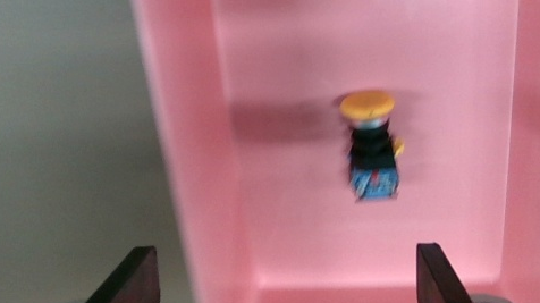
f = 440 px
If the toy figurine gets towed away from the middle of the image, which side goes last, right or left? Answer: Left
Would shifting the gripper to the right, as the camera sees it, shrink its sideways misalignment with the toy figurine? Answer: Yes
